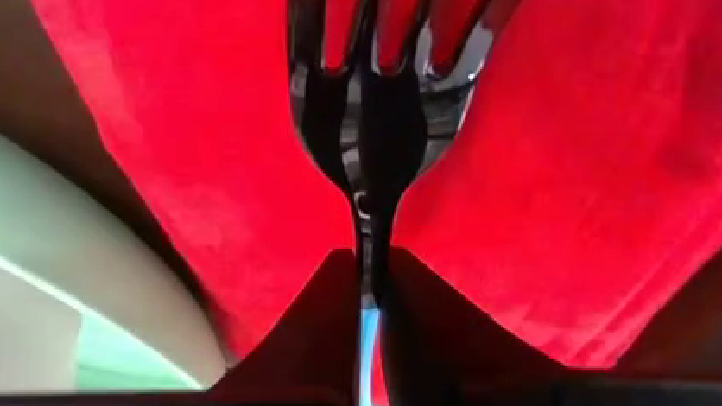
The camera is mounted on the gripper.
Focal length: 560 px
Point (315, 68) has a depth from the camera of 3.5 inches.
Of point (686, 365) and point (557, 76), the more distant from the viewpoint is point (686, 365).
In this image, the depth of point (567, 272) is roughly 4.4 inches.
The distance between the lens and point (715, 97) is 3.2 inches.
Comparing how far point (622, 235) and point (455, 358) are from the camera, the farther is point (622, 235).
